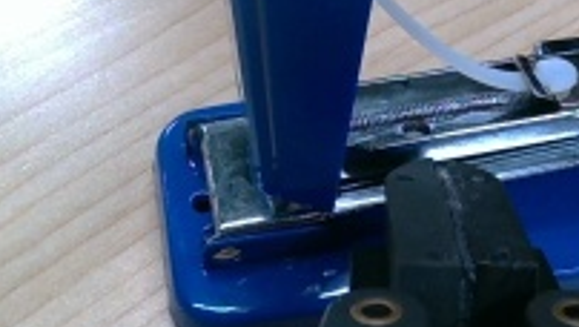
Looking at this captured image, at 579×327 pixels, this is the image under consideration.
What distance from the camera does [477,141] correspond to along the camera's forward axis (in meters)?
0.11

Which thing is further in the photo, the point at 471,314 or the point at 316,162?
the point at 316,162

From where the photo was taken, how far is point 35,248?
12.3 cm

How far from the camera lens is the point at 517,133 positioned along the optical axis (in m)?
0.11

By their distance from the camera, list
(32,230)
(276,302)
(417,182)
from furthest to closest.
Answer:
1. (32,230)
2. (276,302)
3. (417,182)

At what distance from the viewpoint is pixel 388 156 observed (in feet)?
0.34

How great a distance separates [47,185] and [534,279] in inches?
4.07

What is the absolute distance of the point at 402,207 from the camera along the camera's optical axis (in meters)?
0.07

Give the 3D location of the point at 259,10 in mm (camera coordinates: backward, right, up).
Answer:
(-67, -3, 16)

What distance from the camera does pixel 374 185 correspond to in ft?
0.34

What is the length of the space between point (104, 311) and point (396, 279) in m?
0.07

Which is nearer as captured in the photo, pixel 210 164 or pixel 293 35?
pixel 293 35

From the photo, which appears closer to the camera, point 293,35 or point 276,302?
point 293,35

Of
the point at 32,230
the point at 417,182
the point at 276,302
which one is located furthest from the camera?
the point at 32,230

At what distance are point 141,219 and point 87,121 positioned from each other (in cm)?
2.9

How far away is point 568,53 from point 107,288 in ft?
0.32

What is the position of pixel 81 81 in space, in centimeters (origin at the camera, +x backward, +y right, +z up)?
(-15.0, -4.6, 1.8)

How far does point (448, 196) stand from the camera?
75mm

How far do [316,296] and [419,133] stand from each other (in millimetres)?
33

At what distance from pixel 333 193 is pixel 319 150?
0.02 meters

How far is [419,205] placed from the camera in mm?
73

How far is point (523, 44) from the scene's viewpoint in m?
0.16

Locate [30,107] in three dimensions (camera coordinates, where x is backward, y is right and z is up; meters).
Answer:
(-0.145, -0.055, 0.012)
